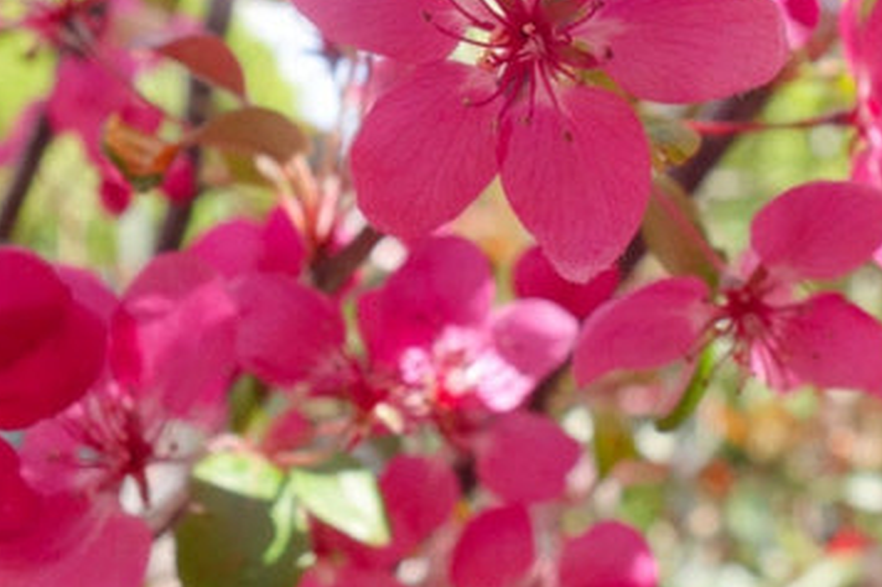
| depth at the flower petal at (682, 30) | 7.6 in. |
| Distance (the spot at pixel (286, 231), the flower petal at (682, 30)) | 2.6 in. |
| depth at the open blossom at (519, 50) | 7.9 in. |
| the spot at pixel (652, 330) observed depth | 8.5 in. |
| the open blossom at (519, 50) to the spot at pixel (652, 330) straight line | 1.3 in. |
